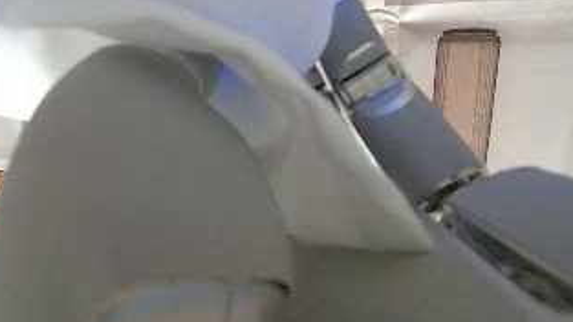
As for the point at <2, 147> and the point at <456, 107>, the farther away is the point at <2, 147>.
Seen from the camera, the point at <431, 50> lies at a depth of 0.47 m.
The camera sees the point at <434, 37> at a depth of 0.47 m.
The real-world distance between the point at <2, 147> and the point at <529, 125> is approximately 0.68 m.
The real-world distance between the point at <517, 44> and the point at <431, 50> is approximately 0.07 m.
